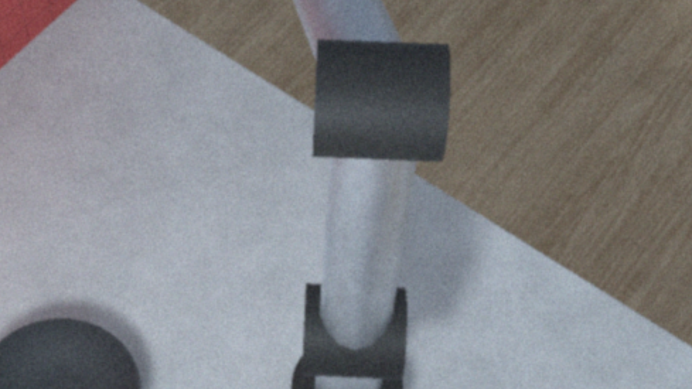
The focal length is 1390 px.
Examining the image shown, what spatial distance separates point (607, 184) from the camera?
2352mm

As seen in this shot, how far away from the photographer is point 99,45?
1488mm

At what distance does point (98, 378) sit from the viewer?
49.96 inches

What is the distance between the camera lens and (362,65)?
86.9 centimetres

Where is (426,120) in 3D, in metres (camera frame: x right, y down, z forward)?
(0.050, -0.045, 0.868)

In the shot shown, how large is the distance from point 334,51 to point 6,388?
0.554 metres

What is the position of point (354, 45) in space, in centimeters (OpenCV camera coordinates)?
(0.5, -9.3, 88.2)

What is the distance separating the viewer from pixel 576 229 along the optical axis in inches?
90.56

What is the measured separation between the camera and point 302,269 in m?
1.350

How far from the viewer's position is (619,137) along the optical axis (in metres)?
2.405

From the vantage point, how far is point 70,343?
127.4cm

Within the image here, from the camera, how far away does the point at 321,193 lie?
1.399 m

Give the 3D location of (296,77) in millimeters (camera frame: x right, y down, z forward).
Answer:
(-87, -205, 2445)
